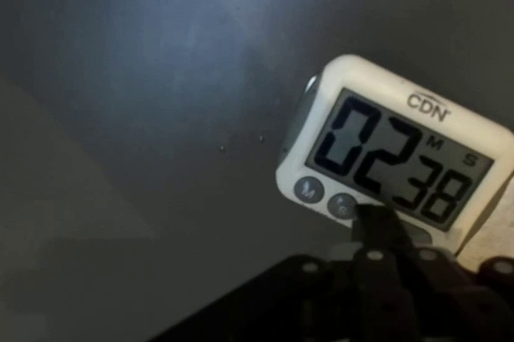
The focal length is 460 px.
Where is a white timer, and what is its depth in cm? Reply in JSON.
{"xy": [388, 146], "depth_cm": 17.4}
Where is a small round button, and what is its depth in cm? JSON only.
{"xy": [308, 189], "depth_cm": 18.0}
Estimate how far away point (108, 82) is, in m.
0.21
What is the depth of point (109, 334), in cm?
25.2
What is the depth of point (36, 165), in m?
0.23
